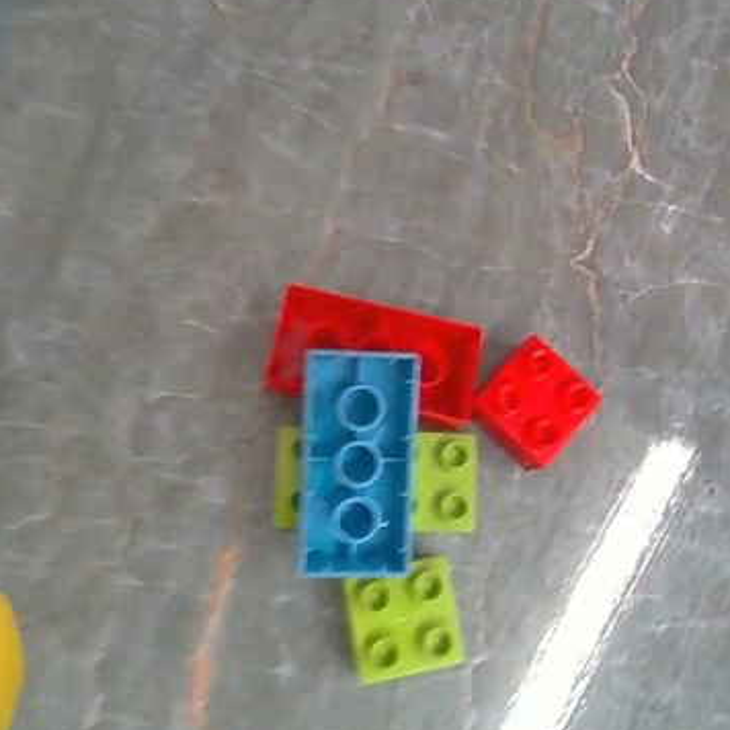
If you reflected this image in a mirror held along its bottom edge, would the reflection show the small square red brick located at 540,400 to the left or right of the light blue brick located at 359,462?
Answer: Right
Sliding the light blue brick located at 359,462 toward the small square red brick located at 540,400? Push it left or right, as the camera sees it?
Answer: Right
